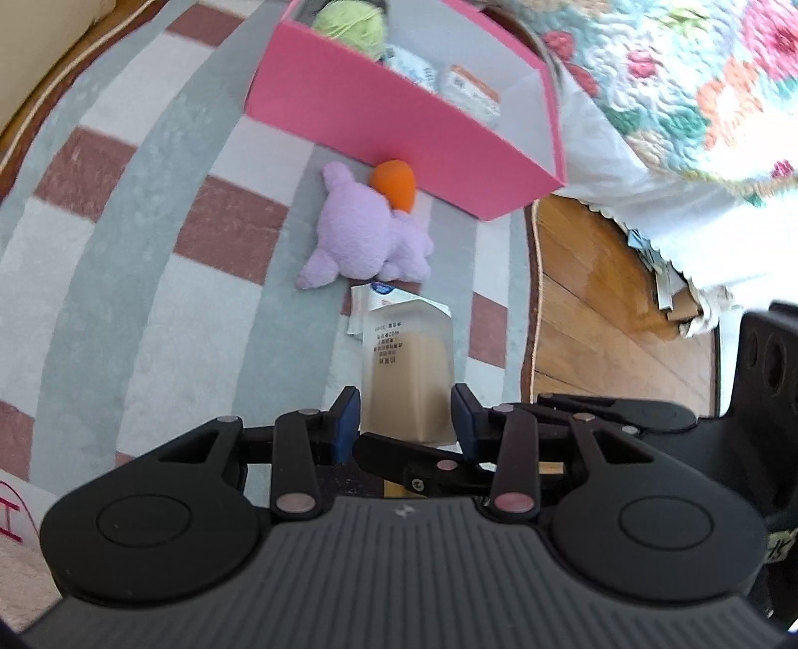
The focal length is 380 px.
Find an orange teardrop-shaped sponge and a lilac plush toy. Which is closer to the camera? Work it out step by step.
Orange teardrop-shaped sponge: at (392, 178), depth ≈ 28.9 cm
Lilac plush toy: at (364, 239), depth ≈ 25.5 cm
Comparison: 25.5 < 28.9
Closer to the camera: lilac plush toy
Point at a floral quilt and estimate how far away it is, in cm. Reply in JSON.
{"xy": [680, 95], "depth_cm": 27.9}
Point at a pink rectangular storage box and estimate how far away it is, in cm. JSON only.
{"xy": [314, 89], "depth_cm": 22.8}
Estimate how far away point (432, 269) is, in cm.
33.1
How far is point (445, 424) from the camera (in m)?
0.146
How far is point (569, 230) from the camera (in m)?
0.520
